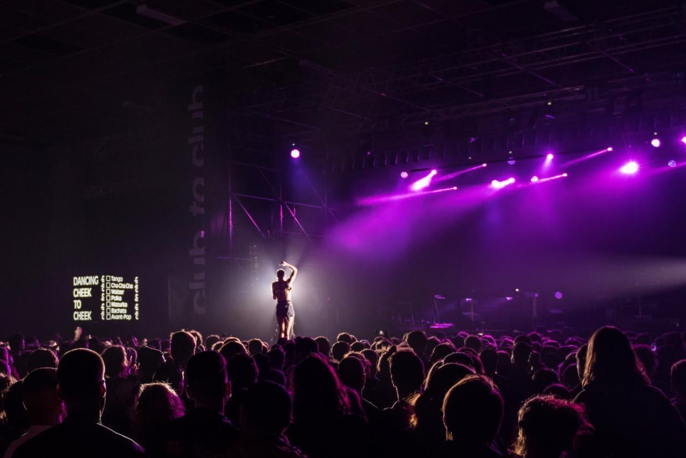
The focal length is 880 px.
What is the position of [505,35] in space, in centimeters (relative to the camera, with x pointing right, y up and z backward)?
(230, 276, -1316)

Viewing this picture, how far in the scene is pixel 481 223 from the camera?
23.4 metres

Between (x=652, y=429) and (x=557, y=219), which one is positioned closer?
(x=652, y=429)

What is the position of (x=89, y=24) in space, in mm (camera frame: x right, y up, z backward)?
(-3411, 2767, -11688)

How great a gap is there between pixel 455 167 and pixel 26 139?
31.7ft

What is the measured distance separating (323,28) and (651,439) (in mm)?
9189

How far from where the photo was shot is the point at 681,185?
20.9m

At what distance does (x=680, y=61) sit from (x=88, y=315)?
41.2ft

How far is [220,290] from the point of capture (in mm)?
13388

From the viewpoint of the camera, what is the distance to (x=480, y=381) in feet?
9.90

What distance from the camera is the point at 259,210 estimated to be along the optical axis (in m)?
19.7

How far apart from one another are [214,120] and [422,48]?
336 centimetres

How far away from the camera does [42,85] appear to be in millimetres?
14691

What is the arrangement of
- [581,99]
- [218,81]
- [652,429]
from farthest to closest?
[581,99]
[218,81]
[652,429]

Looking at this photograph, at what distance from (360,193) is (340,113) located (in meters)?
5.26

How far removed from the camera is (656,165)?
67.4ft

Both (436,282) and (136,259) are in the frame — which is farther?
(436,282)

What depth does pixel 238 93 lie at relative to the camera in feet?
50.7

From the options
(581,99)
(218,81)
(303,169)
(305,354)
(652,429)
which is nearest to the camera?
(652,429)

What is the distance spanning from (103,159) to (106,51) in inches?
283

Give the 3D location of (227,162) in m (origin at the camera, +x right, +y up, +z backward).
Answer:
(-1.79, 1.03, -13.58)

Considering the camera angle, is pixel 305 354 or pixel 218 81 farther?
pixel 218 81

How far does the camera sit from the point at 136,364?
7.92 meters
